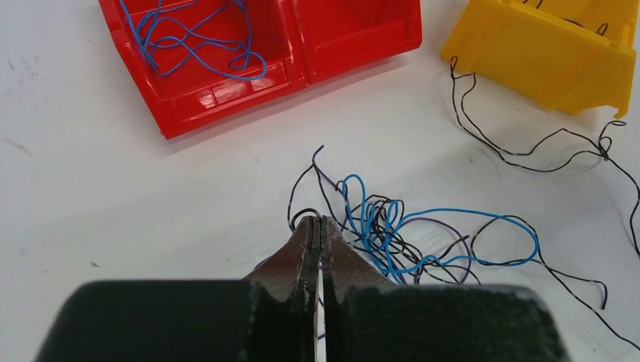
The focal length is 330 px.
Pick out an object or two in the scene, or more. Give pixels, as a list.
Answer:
- black cable [529,154]

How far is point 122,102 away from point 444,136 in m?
0.29

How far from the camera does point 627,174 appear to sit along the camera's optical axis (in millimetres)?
295

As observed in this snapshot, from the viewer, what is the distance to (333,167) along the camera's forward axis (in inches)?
10.76

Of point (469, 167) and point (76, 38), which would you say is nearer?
point (469, 167)

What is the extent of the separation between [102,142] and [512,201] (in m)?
0.34

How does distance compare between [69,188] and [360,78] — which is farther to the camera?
[360,78]

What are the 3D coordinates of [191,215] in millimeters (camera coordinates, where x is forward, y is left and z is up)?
(245, 97, -22)

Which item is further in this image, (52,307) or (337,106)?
(337,106)

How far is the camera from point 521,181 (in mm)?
283

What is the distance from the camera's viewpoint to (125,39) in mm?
210

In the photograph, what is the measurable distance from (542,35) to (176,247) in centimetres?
33.6

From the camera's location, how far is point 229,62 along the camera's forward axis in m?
0.30

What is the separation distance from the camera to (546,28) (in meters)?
0.26

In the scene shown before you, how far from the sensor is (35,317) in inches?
8.20

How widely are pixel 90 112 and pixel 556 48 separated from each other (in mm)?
399

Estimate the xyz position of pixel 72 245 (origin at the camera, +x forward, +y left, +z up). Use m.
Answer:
(0.228, 0.175, -0.041)

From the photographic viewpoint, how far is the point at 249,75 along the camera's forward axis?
0.25m
